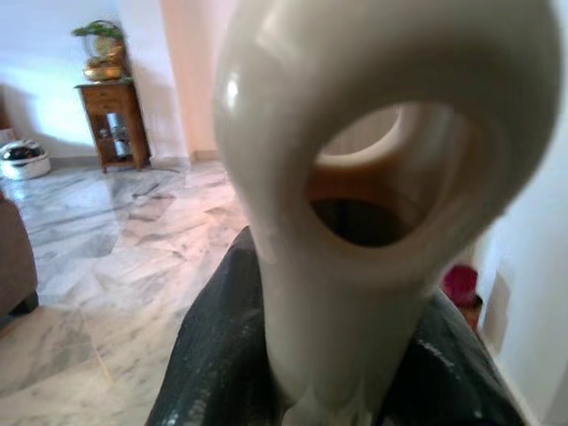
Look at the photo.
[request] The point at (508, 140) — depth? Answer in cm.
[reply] 5.1 cm
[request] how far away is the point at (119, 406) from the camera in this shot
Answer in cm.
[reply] 93.4 cm
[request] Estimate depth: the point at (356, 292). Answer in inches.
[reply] 2.2 in
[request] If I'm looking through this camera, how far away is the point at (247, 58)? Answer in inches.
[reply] 2.0 in
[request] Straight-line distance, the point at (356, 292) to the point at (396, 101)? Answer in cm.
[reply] 2.9 cm
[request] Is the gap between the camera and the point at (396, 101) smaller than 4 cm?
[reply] no
